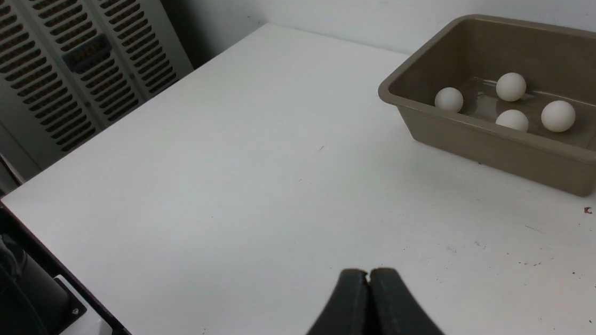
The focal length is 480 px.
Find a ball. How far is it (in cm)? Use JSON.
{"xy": [510, 86], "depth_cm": 66.5}
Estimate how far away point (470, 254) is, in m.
0.528
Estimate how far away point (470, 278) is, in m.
0.507
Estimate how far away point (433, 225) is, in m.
0.567
